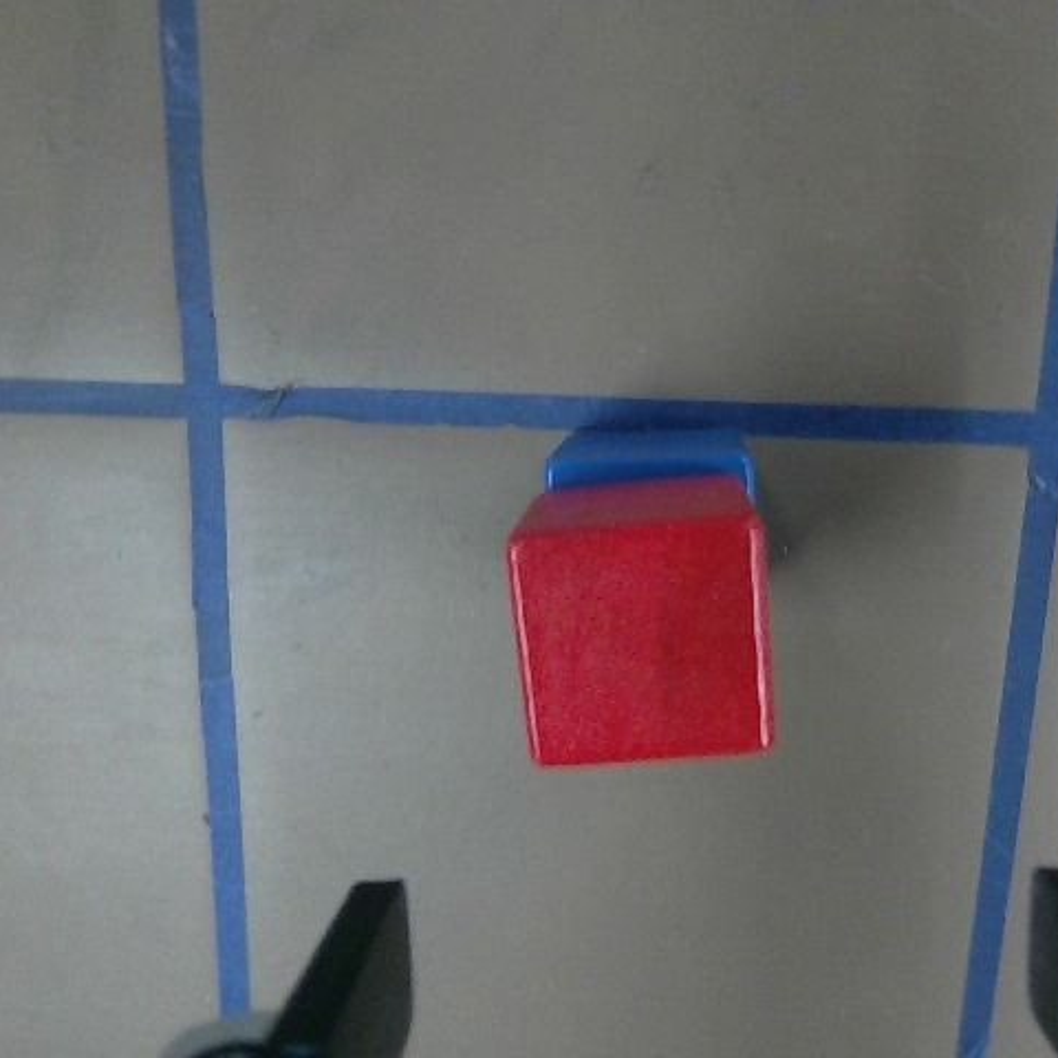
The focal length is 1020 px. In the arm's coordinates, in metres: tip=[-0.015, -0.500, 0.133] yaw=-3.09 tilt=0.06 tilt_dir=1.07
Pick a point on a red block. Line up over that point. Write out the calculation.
Red block: at (640, 583)
Where the gripper would land: (695, 657)
Offset right in the image ~ -0.013 m
Offset up in the image ~ 0.043 m
Image right, in the arm's axes = (cos(yaw), sin(yaw)) = (cos(-3.09), sin(-3.09)) = (-0.999, -0.052)
Image up, in the arm's axes = (-sin(yaw), cos(yaw)) = (0.052, -0.999)
Move = offset right * image right + offset up * image up = -0.013 * (-0.999, -0.052) + 0.043 * (0.052, -0.999) = (0.015, -0.042) m
New position = tip + move = (-0.015, -0.500) + (0.015, -0.042) = (0.000, -0.542) m
Length of the move = sqrt(0.015**2 + (-0.042)**2) = 0.045 m
Lined up before the move (within 0.02 m)? 0.045 >= 0.02, so no
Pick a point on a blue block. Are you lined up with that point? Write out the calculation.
Blue block: at (596, 457)
Where the gripper would land: (695, 657)
Offset right in the image ~ -0.025 m
Offset up in the image ~ 0.063 m
Image right, in the arm's axes = (cos(yaw), sin(yaw)) = (cos(-3.09), sin(-3.09)) = (-0.999, -0.052)
Image up, in the arm's axes = (-sin(yaw), cos(yaw)) = (0.052, -0.999)
Move = offset right * image right + offset up * image up = -0.025 * (-0.999, -0.052) + 0.063 * (0.052, -0.999) = (0.028, -0.062) m
New position = tip + move = (-0.015, -0.500) + (0.028, -0.062) = (0.013, -0.562) m
Length of the move = sqrt(0.028**2 + (-0.062)**2) = 0.068 m
Lined up (within 0.02 m)? 0.068 >= 0.02, so no
